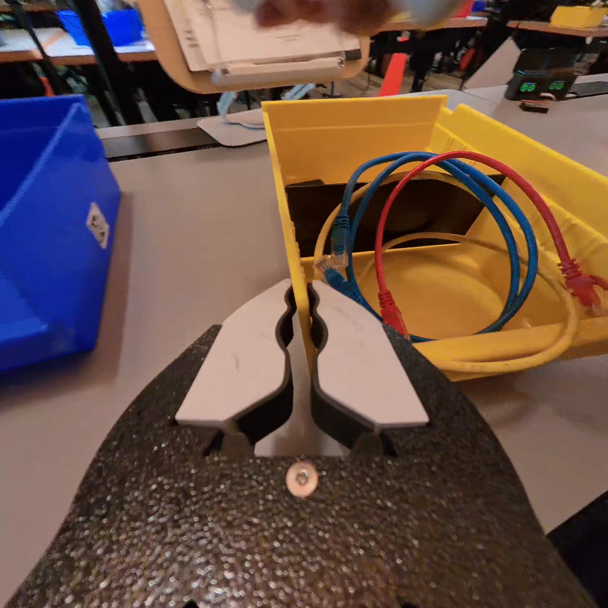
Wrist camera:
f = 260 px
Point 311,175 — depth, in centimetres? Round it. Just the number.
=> 33
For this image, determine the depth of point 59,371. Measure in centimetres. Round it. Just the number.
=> 19
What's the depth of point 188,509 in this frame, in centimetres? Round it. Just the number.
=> 5
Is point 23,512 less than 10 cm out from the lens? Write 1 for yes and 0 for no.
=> 0
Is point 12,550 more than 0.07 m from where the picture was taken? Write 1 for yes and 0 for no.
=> 1
